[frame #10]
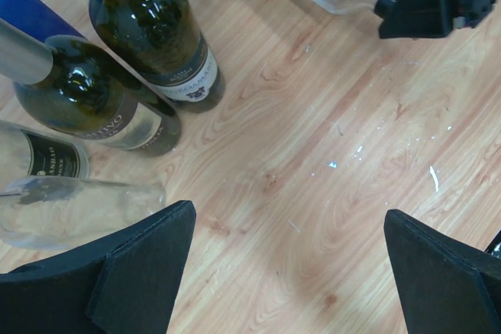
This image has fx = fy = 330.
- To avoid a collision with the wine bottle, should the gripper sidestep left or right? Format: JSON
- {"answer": "right"}
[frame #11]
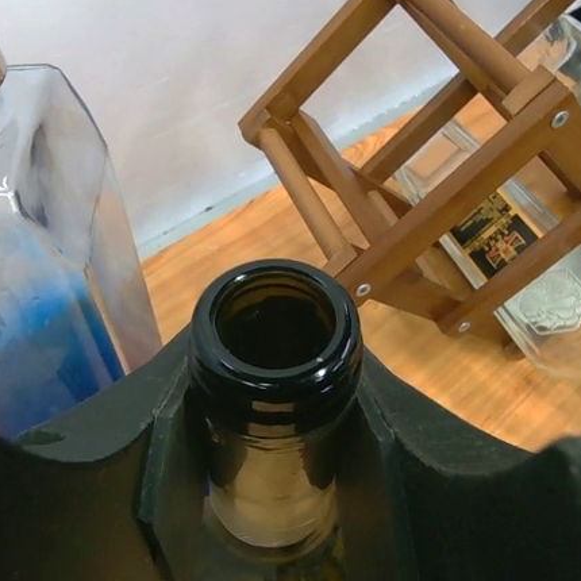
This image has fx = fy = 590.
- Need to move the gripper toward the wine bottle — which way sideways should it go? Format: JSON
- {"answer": "right"}
